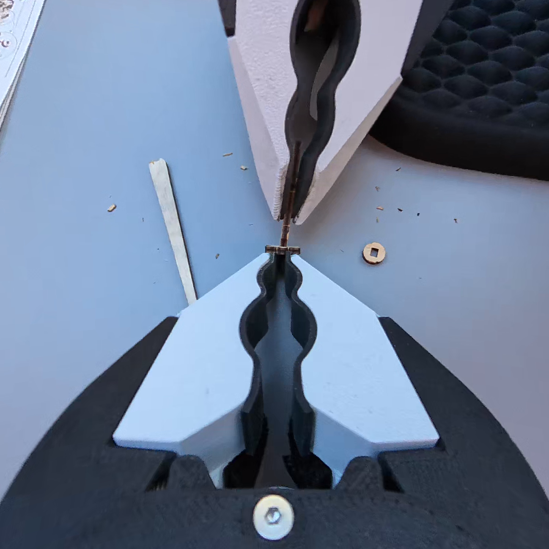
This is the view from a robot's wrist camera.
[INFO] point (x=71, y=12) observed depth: 21.3 cm
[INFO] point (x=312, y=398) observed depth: 7.2 cm
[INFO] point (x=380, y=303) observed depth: 14.9 cm
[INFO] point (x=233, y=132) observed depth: 18.1 cm
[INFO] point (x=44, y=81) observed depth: 19.8 cm
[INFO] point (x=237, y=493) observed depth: 5.3 cm
